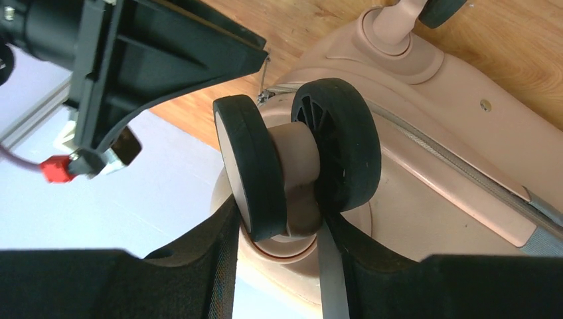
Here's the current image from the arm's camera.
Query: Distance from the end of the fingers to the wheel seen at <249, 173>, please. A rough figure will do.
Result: Around 54 millimeters.
